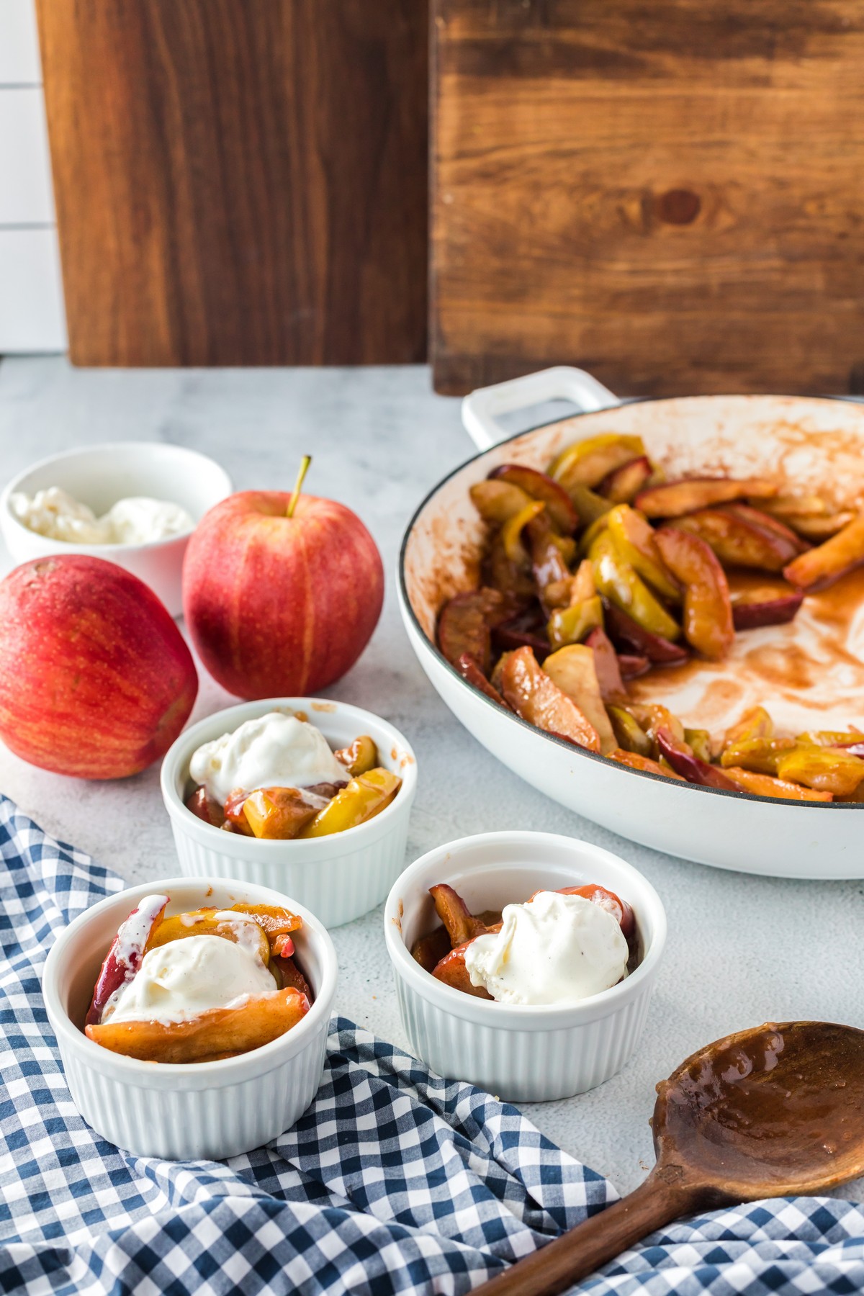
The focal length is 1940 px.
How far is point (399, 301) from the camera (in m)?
1.193
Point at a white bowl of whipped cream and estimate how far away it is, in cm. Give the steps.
Position in the image: (531, 967)
Opposite edges: (469, 837), (583, 1091)
Apparent size = sqrt((583 - 469)**2 + (1091 - 837)**2) = 278 px
Real size ~ 8.7 cm
Depth = focal length * real size / apparent size = 1940 * 8.7 / 278 = 60.7 cm
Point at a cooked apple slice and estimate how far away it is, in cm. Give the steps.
Position in the image: (205, 1030)
Opposite edges: (91, 1038), (309, 1010)
Apparent size = sqrt((309 - 91)**2 + (1038 - 1010)**2) = 220 px
Real size ~ 6.5 cm
Depth = focal length * real size / apparent size = 1940 * 6.5 / 220 = 57.3 cm
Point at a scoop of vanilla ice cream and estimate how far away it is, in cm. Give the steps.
Position in the image: (189, 980)
Opposite edges: (105, 1004), (261, 960)
Apparent size = sqrt((261 - 105)**2 + (1004 - 960)**2) = 162 px
Real size ~ 4.9 cm
Depth = focal length * real size / apparent size = 1940 * 4.9 / 162 = 58.7 cm
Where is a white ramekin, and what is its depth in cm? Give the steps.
Position in the image: (196, 1088)
Opposite edges: (43, 973), (309, 1101)
Apparent size = sqrt((309 - 43)**2 + (1101 - 973)**2) = 295 px
Real size ~ 8.9 cm
Depth = focal length * real size / apparent size = 1940 * 8.9 / 295 = 58.5 cm
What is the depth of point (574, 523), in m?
0.896
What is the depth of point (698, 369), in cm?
112.9
